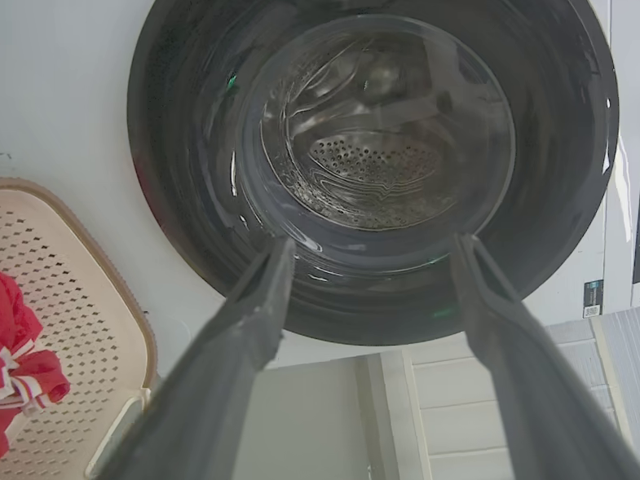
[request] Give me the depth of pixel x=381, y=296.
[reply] It's roughly 20.7 in from the lens.
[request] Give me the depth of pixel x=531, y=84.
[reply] It's roughly 13.7 in from the lens.
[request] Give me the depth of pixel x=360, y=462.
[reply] It's roughly 63.7 in from the lens.
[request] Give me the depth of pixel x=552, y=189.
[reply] It's roughly 15.6 in from the lens.
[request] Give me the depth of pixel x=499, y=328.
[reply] It's roughly 2.8 in from the lens.
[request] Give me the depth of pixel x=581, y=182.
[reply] It's roughly 14.8 in from the lens.
